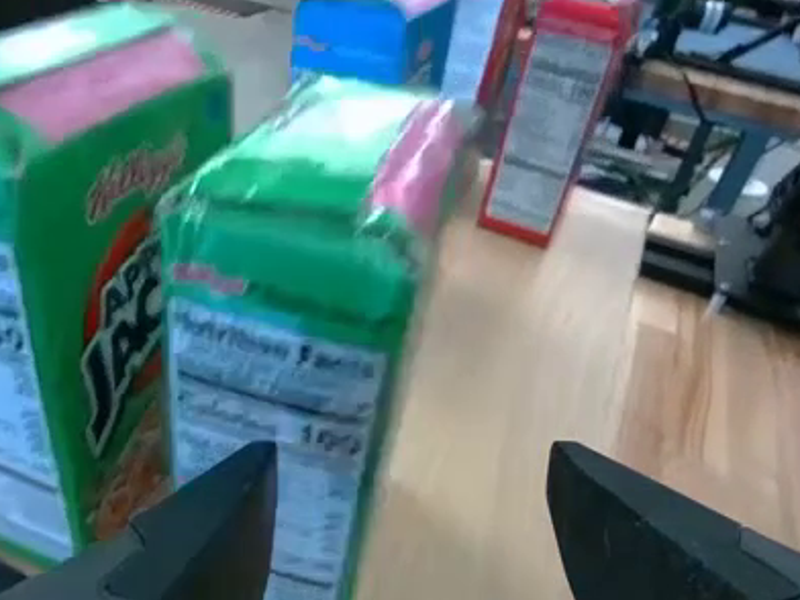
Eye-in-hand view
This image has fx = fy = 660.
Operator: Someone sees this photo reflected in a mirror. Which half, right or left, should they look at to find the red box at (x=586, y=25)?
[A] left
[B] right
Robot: [A] left
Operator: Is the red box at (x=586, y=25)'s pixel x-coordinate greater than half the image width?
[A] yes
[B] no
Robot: [A] yes
